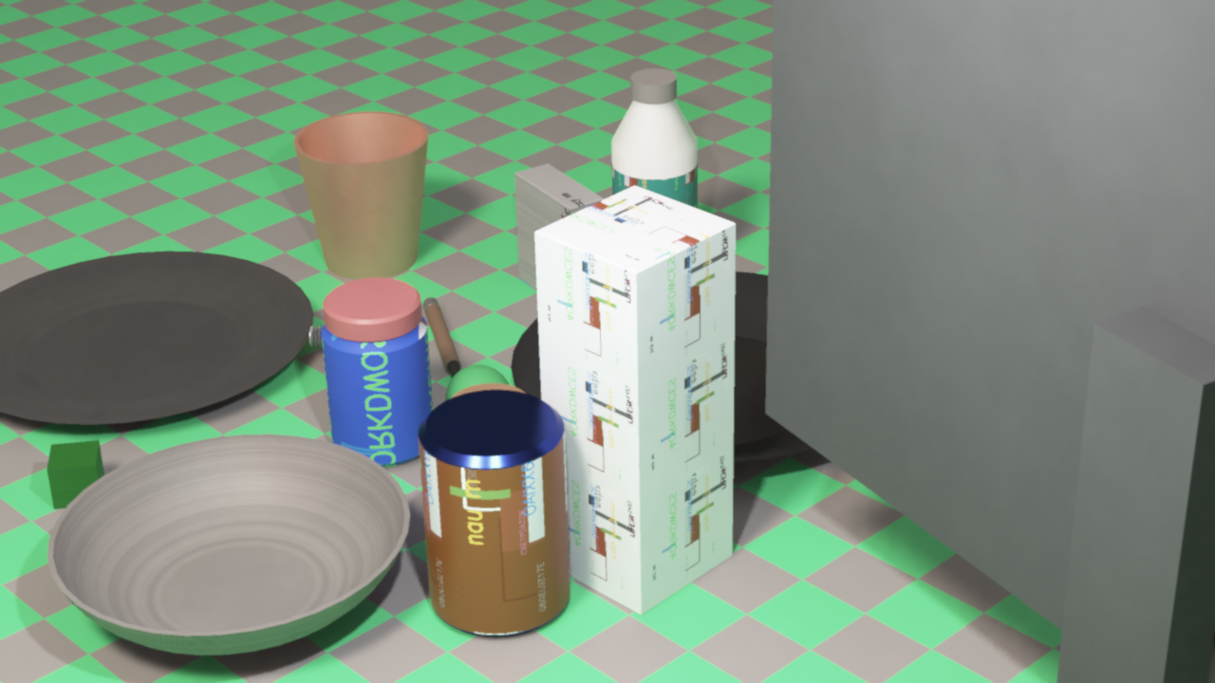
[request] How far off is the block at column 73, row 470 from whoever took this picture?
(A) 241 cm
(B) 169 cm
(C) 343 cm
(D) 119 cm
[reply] D
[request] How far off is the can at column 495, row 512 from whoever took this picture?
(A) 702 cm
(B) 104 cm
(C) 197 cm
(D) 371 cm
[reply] B
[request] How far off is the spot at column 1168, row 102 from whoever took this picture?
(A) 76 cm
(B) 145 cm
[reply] A
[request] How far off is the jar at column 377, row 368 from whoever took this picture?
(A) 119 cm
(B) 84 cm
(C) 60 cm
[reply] A
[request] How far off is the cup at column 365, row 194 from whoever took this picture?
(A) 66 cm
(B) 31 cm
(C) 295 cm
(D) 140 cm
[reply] D
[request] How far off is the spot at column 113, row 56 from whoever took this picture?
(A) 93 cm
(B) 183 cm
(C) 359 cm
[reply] B
